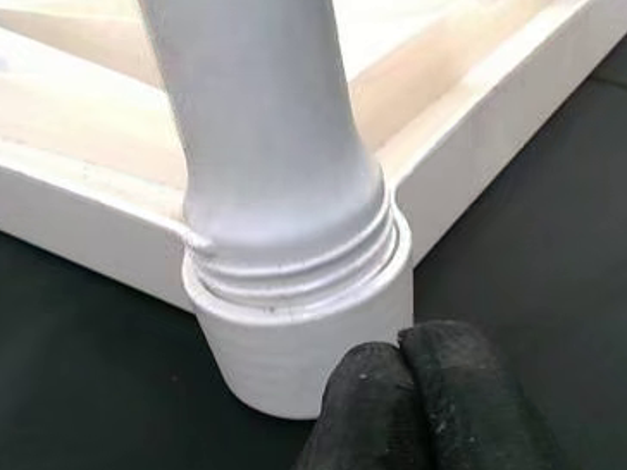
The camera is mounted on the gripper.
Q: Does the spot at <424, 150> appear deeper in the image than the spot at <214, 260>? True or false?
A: True.
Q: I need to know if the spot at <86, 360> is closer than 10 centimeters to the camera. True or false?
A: False.
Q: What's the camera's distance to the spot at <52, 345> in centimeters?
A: ~19.1 centimeters.
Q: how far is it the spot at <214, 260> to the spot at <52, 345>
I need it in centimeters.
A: ~8.1 centimeters.
